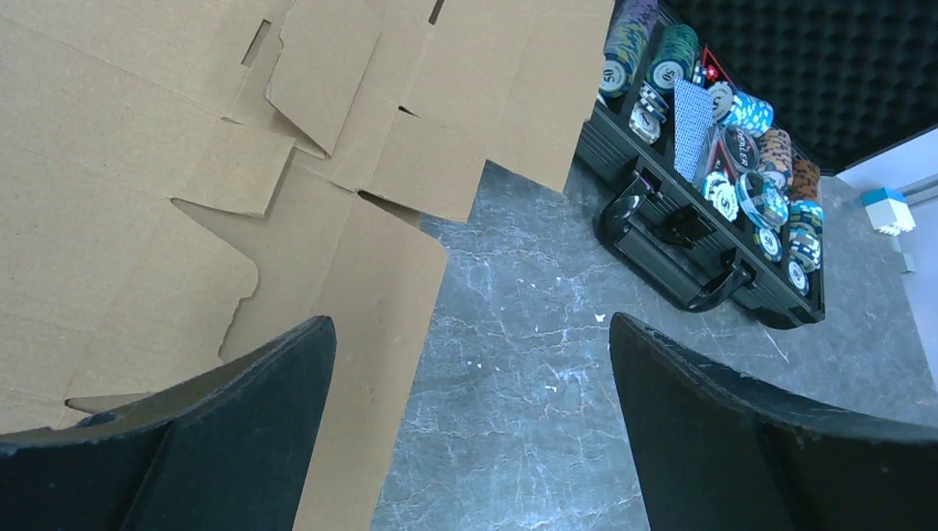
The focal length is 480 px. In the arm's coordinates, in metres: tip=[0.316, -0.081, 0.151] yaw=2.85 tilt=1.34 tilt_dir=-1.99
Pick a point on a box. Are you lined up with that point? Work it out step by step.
Box: at (239, 135)
Going straight down, the gripper lands at: (371, 382)
Error right in the picture ≈ -0.079 m
Error up in the picture ≈ 0.111 m
Picture right, in the arm's axes = (cos(yaw), sin(yaw)) = (cos(2.85), sin(2.85)) = (-0.958, 0.287)
Picture up, in the arm's axes = (-sin(yaw), cos(yaw)) = (-0.287, -0.958)
Move = error right · picture right + error up · picture up = -0.079 · (-0.958, 0.287) + 0.111 · (-0.287, -0.958) = (0.044, -0.129) m
New position = tip + move = (0.316, -0.081) + (0.044, -0.129) = (0.360, -0.210) m
Distance to move = √(0.044² + (-0.129)²) = 0.136 m
Lined up (within 0.02 m)? 0.136 ≥ 0.02, so no
